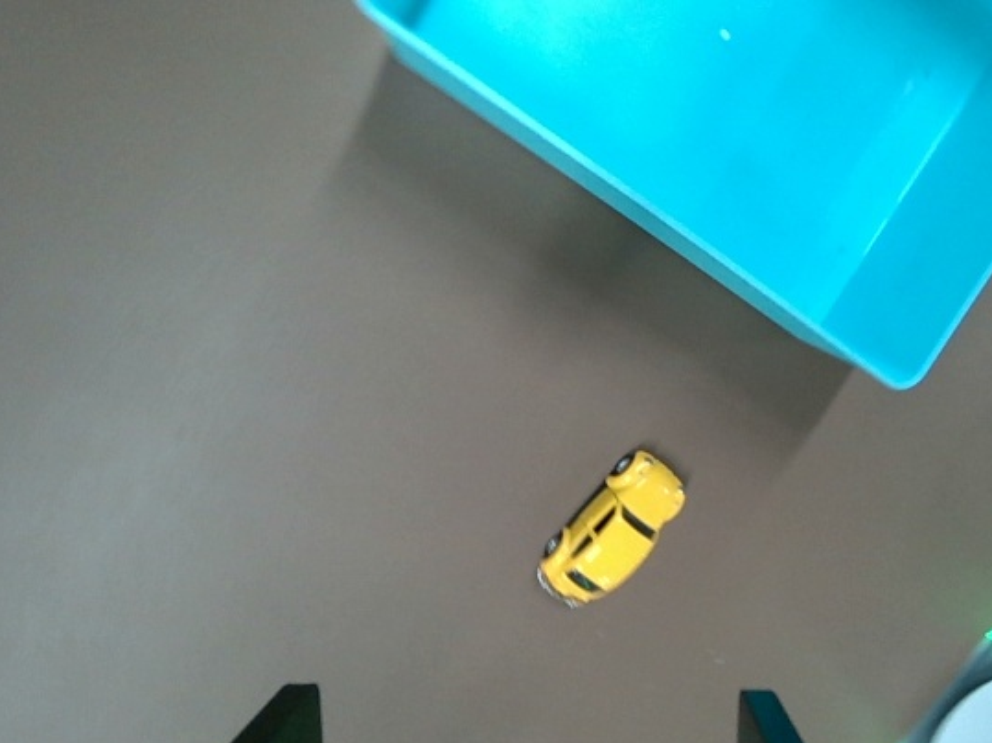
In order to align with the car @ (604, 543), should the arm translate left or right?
right

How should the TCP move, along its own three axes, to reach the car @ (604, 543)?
27 millimetres to the right, 32 millimetres down and 271 millimetres forward.

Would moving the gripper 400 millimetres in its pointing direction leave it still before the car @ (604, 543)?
No.

